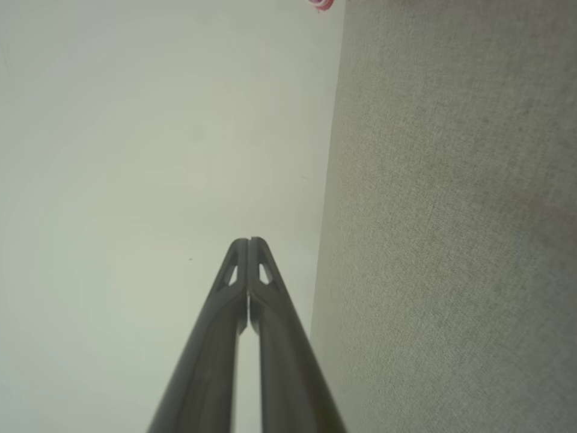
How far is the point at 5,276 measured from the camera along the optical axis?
1.473ft

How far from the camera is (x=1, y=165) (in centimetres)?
40.7

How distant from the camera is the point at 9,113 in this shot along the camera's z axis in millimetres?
395

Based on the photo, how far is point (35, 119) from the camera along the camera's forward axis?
40.6 centimetres

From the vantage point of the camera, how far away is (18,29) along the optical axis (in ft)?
1.235

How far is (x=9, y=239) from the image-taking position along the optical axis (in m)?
0.434

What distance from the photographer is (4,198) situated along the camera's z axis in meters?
0.418

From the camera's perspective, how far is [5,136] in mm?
400
